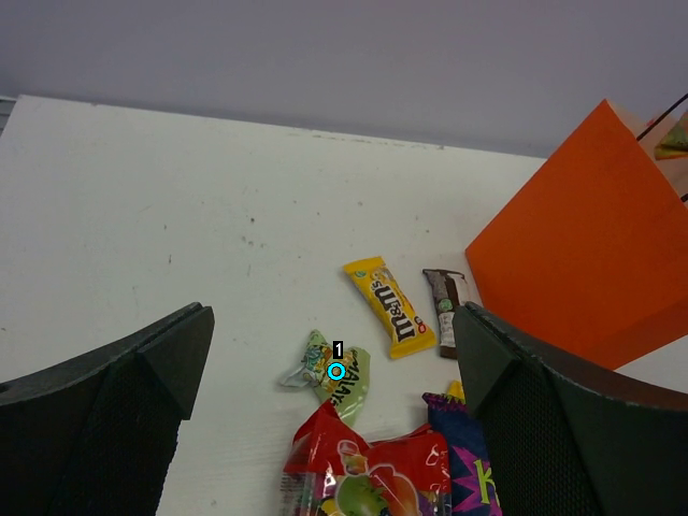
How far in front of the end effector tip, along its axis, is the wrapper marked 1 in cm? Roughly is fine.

Approx. 12 cm

